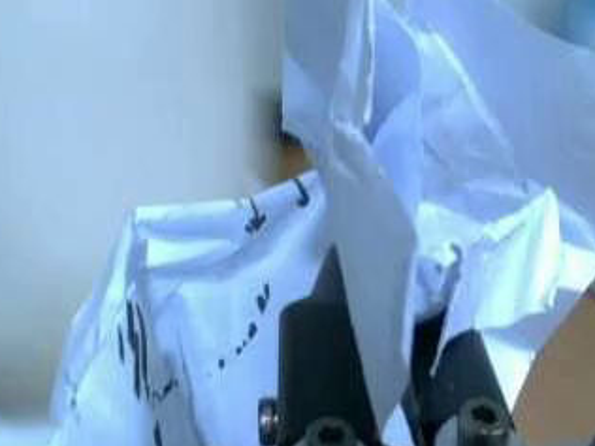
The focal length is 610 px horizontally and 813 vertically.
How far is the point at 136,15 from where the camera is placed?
364mm

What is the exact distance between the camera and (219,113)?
437mm

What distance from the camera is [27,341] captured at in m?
0.421

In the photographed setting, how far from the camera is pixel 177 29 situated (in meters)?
0.388

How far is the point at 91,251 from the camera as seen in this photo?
0.402m

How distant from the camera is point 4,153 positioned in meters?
0.356

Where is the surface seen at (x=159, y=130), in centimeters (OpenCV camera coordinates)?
(-9.1, -4.5, 39.9)

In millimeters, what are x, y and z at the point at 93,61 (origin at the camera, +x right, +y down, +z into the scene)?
(-119, -70, 357)

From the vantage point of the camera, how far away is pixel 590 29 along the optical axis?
73.4 cm

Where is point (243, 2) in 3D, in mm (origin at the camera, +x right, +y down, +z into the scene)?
(-39, -117, 442)

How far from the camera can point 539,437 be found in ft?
1.986

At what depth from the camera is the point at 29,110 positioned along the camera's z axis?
0.351 m
